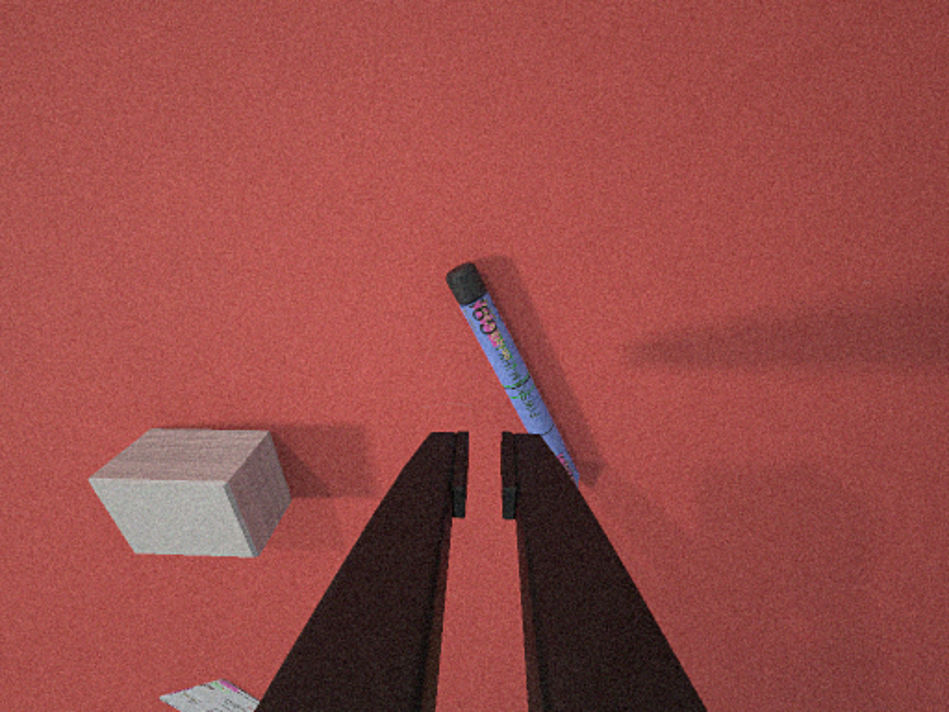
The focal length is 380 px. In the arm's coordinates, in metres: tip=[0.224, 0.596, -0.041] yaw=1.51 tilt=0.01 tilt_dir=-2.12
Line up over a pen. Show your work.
Pen: pixel (506, 358)
Going straight down, the gripper lands at: (487, 368)
Gap right in the image ≈ 0.006 m
Gap up in the image ≈ 0.007 m
Image right, in the arm's axes = (cos(yaw), sin(yaw)) = (cos(1.51), sin(1.51)) = (0.061, 0.998)
Image up, in the arm's axes = (-sin(yaw), cos(yaw)) = (-0.998, 0.061)
Move = gap right × image right + gap up × image up = 0.006 × (0.061, 0.998) + 0.007 × (-0.998, 0.061) = (-0.007, 0.006) m
New position = tip + move = (0.224, 0.596) + (-0.007, 0.006) = (0.217, 0.602) m
Distance to move = √((-0.007)² + 0.006²) = 0.009 m
Already lined up (within 0.02 m)? 0.009 < 0.02, so yes
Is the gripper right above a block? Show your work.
Block: pixel (195, 492)
Going straight down, the gripper lands at: (487, 368)
Gap right in the image ≈ -0.080 m
Gap up in the image ≈ -0.027 m
Image right, in the arm's axes = (cos(yaw), sin(yaw)) = (cos(1.51), sin(1.51)) = (0.061, 0.998)
Image up, in the arm's axes = (-sin(yaw), cos(yaw)) = (-0.998, 0.061)
Move = gap right × image right + gap up × image up = -0.080 × (0.061, 0.998) + (-0.027) × (-0.998, 0.061) = (0.022, -0.081) m
New position = tip + move = (0.224, 0.596) + (0.022, -0.081) = (0.246, 0.515) m
Distance to move = √(0.022² + (-0.081)²) = 0.084 m
Lined up (within 0.02 m)? 0.084 ≥ 0.02, so no
